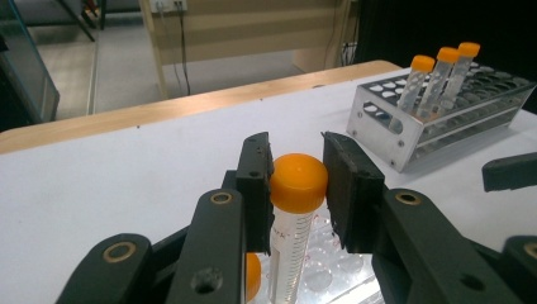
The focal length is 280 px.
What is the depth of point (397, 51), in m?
1.307
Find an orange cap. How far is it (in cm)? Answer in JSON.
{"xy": [295, 186], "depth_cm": 9.4}
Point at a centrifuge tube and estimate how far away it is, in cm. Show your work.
Location: (448, 53)
Edge pixels: (420, 118), (451, 48)
Size in pixels = √((451 − 420)² + (118 − 48)²) = 77 px
Physical size ≈ 8.8 cm
Depth = focal length × physical size ÷ size in pixels = 280 × 8.8 ÷ 77 = 32.0 cm
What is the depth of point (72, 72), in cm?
222.6
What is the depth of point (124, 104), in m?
1.846
